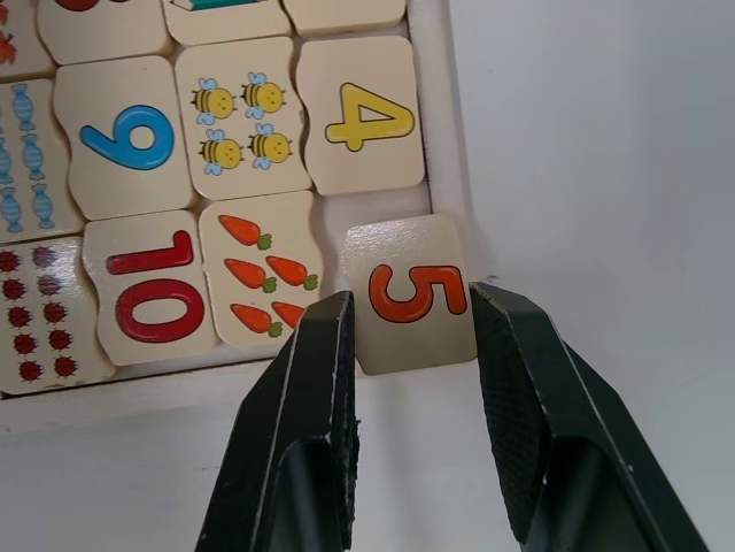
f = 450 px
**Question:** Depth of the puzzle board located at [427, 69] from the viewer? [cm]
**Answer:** around 10.5 centimeters

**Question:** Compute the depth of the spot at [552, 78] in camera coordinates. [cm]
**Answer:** around 11.0 centimeters

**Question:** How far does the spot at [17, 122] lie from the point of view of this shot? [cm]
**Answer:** around 10.2 centimeters

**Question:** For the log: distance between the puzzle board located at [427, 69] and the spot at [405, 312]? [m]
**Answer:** around 0.058 meters

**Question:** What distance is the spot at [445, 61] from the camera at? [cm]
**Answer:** around 10.6 centimeters

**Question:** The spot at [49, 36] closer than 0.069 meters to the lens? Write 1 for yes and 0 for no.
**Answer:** 0

